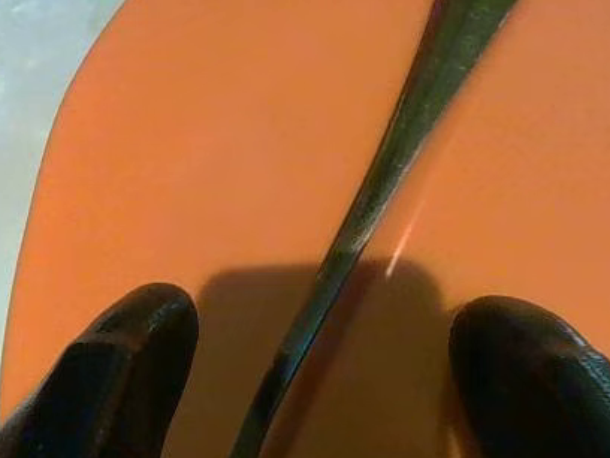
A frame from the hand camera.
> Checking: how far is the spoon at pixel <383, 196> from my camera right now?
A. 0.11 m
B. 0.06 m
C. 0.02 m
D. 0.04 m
A.
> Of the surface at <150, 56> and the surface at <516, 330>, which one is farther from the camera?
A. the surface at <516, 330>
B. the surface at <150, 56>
B.
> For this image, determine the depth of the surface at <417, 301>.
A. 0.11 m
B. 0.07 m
A.
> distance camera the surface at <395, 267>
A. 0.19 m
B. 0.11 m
B.
